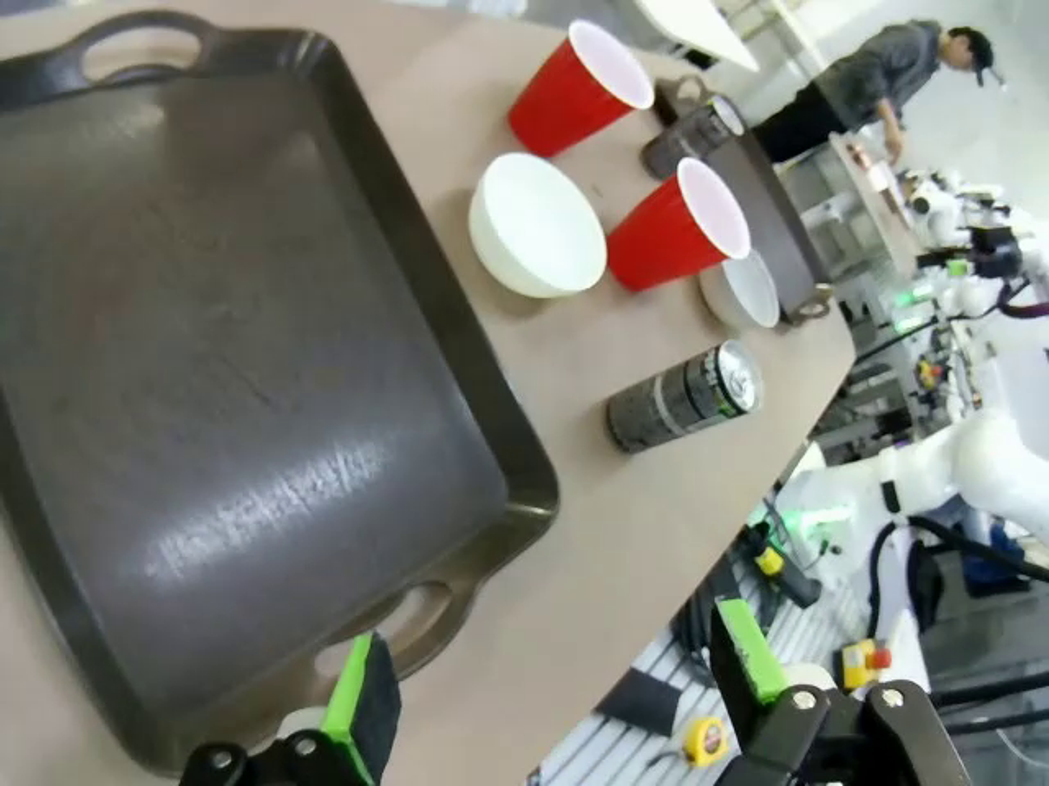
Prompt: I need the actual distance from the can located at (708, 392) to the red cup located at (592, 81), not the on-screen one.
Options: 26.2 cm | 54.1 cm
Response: 26.2 cm

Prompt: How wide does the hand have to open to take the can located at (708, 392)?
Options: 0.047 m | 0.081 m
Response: 0.047 m

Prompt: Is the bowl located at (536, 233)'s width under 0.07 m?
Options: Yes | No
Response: No

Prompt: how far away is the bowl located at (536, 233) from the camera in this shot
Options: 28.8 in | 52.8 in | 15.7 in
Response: 15.7 in

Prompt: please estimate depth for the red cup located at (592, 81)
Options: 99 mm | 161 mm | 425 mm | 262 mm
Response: 425 mm

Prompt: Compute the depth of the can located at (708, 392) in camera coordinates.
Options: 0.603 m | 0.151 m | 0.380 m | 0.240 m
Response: 0.380 m

